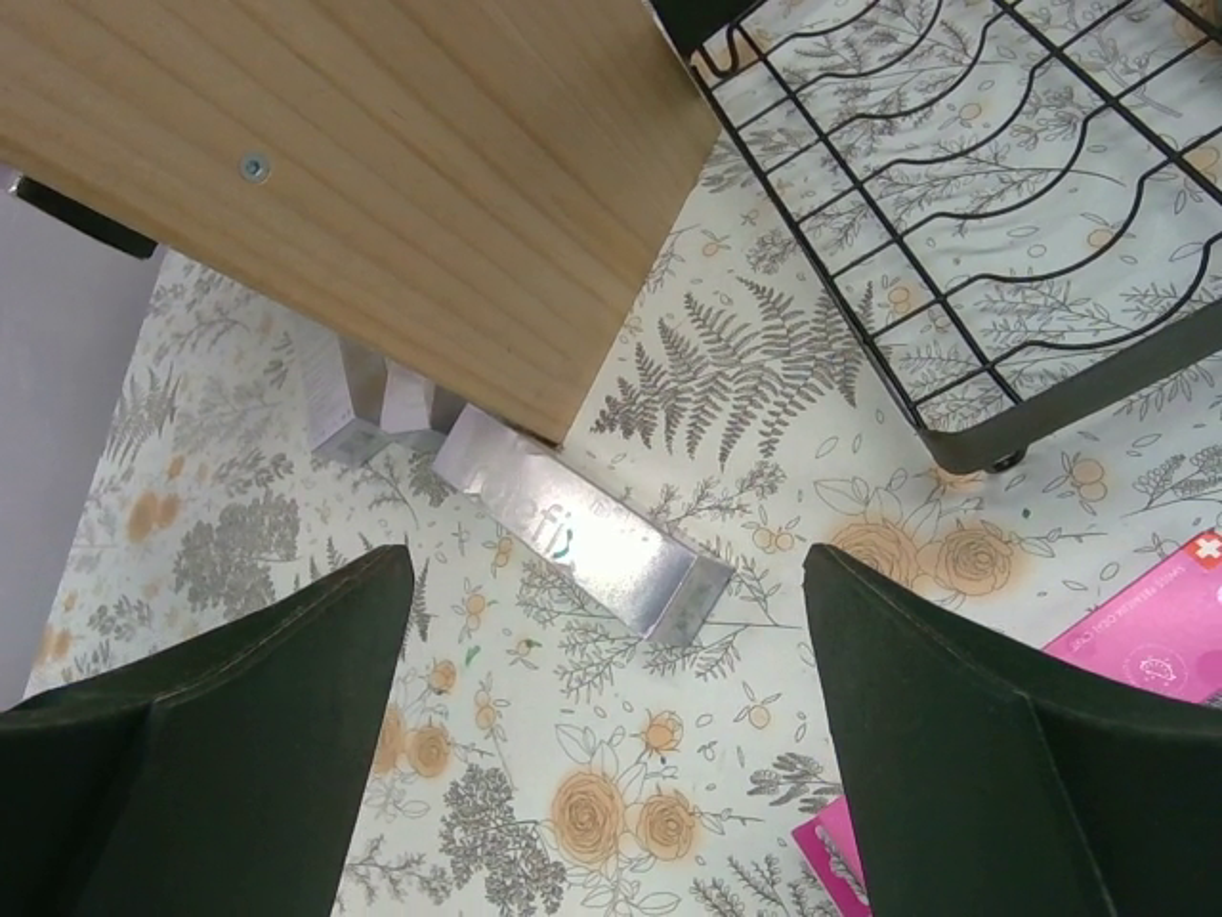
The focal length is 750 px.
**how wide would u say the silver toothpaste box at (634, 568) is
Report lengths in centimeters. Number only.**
4.1

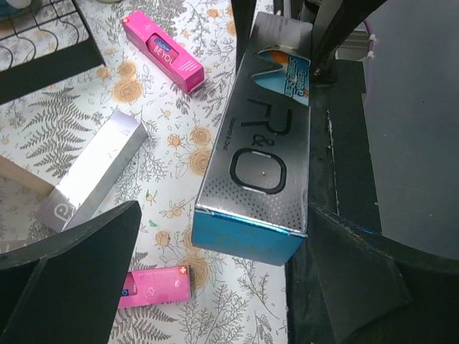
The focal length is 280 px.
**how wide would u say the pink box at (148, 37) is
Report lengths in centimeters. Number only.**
4.4

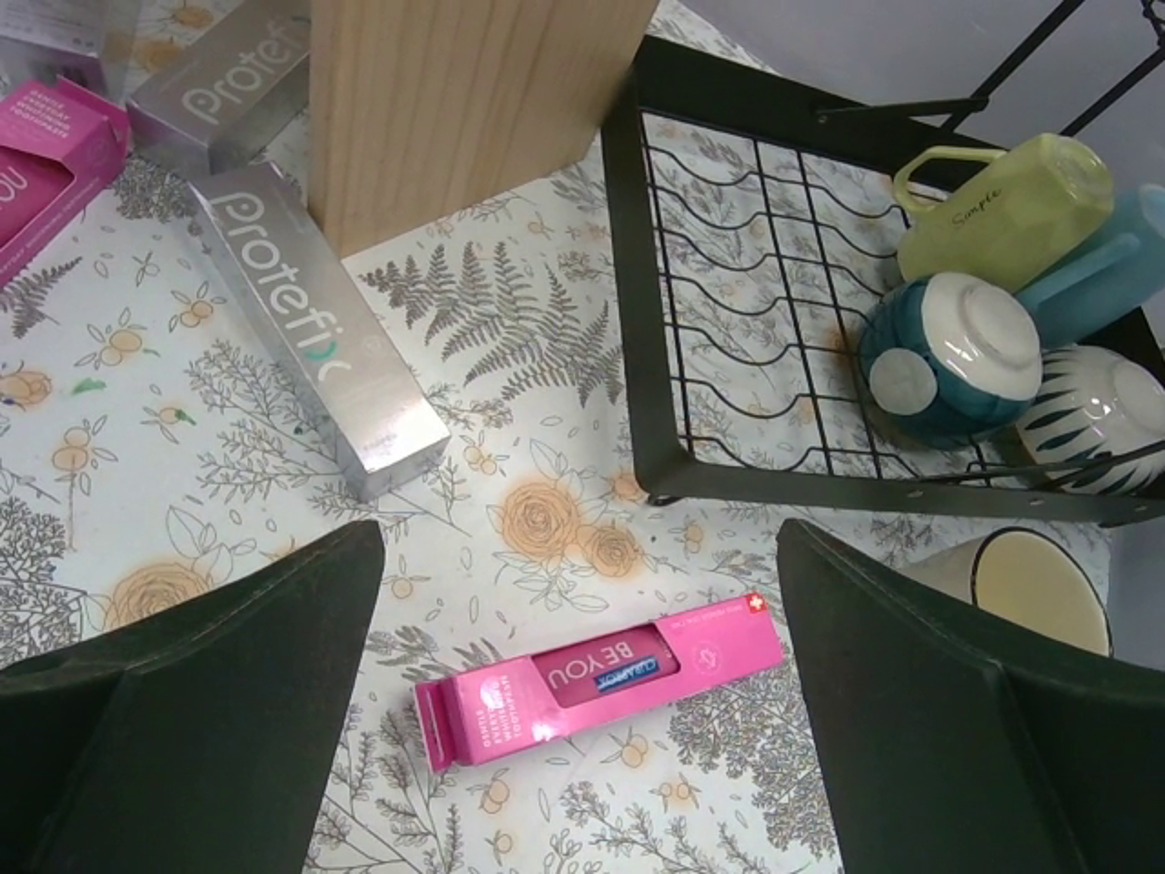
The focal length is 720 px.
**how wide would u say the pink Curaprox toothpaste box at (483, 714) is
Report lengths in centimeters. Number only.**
3.6

